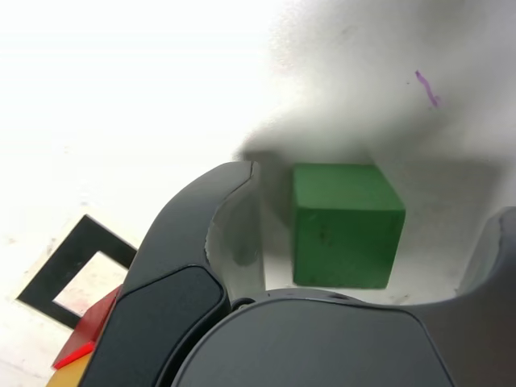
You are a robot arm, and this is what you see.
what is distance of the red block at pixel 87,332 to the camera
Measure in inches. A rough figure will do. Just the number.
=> 7
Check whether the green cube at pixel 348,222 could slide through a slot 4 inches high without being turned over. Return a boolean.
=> true
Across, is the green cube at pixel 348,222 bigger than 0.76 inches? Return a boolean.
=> true
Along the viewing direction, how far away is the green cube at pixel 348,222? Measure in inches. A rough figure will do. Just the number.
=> 5
